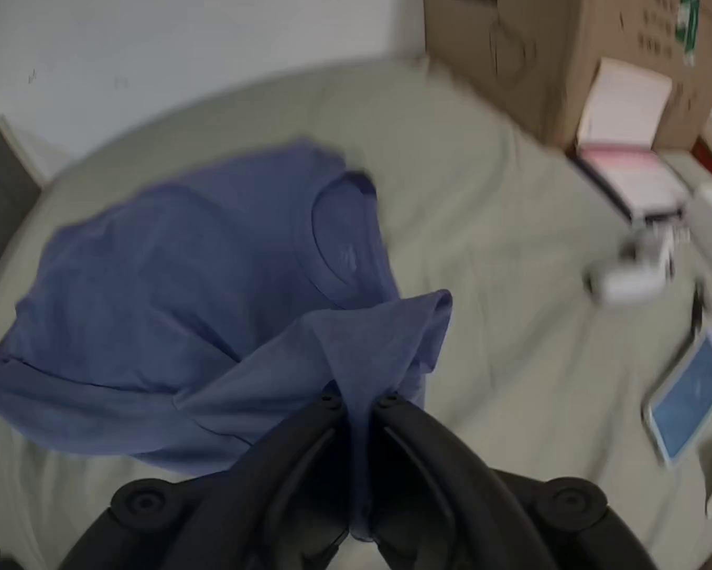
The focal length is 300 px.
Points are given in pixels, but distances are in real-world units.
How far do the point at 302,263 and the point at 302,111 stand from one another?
346mm

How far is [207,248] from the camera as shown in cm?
27.2

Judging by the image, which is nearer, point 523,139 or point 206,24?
point 523,139

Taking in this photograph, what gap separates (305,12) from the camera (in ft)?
1.821

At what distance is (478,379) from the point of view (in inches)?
7.76

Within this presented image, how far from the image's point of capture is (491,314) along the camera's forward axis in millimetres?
221

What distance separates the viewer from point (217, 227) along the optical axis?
0.282 metres

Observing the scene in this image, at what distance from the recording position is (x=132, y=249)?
0.931ft

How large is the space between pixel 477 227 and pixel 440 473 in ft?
0.815

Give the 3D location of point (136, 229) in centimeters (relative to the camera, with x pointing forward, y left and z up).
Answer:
(29.7, 27.1, 6.3)

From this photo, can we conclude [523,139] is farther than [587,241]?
Yes

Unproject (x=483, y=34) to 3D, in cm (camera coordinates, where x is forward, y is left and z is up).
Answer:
(38.3, -23.9, 45.5)

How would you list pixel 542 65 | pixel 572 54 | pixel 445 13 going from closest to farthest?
pixel 572 54
pixel 542 65
pixel 445 13

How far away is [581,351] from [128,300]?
0.426 m

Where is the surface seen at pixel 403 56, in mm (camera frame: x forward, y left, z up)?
(577, -119, 552)

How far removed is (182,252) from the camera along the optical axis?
272 mm

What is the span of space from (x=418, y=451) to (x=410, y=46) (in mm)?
906

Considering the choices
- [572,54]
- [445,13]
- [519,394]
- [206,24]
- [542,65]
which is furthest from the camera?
[206,24]

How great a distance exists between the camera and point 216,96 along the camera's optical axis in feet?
1.978

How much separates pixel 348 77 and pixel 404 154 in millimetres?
333

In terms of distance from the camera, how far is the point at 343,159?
0.338 meters

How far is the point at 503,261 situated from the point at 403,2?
81.2cm

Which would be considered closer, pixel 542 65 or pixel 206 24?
pixel 542 65
